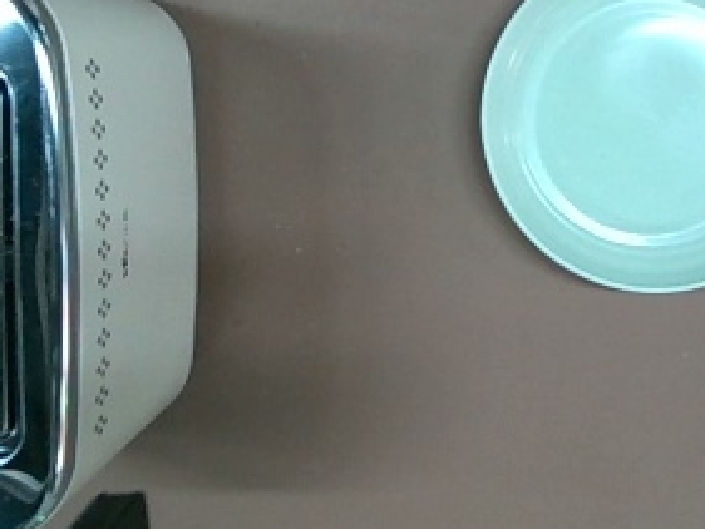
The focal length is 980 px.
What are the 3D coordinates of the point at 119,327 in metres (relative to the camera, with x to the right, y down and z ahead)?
(-0.104, 0.027, 0.470)

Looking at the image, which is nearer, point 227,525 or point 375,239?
point 375,239

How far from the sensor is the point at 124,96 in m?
0.466

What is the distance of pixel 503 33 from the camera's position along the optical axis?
52.6 cm

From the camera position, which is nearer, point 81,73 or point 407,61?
point 81,73

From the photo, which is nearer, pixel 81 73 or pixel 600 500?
pixel 81 73

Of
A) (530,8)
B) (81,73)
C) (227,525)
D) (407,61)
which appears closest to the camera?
(81,73)

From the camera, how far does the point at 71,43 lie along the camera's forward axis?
1.379 feet

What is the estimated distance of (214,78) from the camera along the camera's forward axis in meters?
0.578

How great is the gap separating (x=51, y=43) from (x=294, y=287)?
231 mm

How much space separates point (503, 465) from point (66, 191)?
12.19 inches

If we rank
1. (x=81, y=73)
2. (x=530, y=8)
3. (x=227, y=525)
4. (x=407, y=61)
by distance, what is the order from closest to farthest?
(x=81, y=73), (x=530, y=8), (x=407, y=61), (x=227, y=525)

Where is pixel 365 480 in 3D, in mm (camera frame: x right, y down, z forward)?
(10, 127, 608)

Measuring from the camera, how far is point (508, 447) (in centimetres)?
59.1

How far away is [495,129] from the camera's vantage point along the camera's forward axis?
0.539 m

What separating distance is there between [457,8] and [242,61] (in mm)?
130

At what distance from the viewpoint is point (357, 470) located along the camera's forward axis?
1.992ft

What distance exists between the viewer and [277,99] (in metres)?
0.574

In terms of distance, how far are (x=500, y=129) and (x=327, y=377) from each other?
181mm

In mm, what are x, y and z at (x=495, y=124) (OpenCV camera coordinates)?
(80, -79, 539)

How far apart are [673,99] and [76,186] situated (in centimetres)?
32.1

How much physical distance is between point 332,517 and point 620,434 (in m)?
0.180

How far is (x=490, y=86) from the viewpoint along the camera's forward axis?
0.534 m
